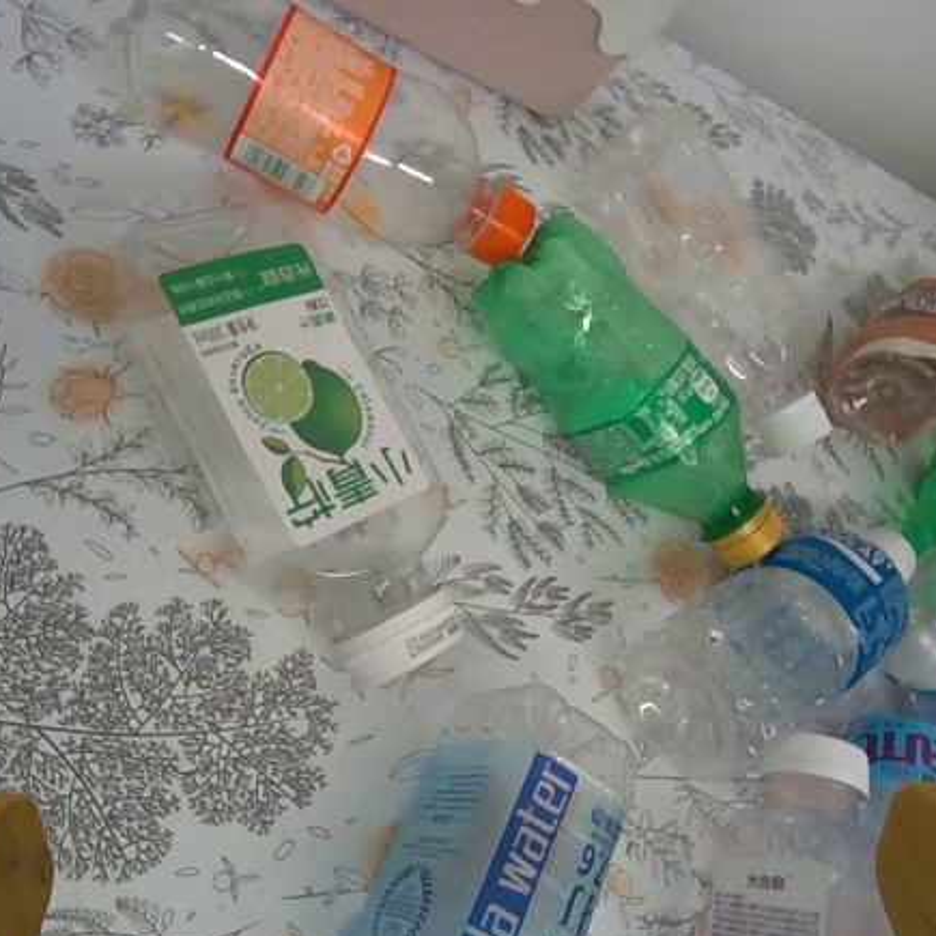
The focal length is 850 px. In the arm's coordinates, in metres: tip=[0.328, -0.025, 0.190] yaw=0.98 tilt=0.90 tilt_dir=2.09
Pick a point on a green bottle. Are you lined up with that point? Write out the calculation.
Green bottle: at (627, 388)
Where the gripper would land, going straight down: (158, 823)
Offset right in the picture ≈ 0.149 m
Offset up in the picture ≈ 0.154 m
Picture right, in the arm's axes = (cos(yaw), sin(yaw)) = (cos(0.98), sin(0.98)) = (0.557, 0.830)
Picture up, in the arm's axes = (-sin(yaw), cos(yaw)) = (-0.830, 0.557)
Move = offset right × picture right + offset up × picture up = 0.149 × (0.557, 0.830) + 0.154 × (-0.830, 0.557) = (-0.045, 0.209) m
Goal = tip + move = (0.328, -0.025) + (-0.045, 0.209) = (0.283, 0.184) m
Distance to move = √((-0.045)² + 0.209²) = 0.214 m
Lined up (within 0.02 m)? 0.214 ≥ 0.02, so no
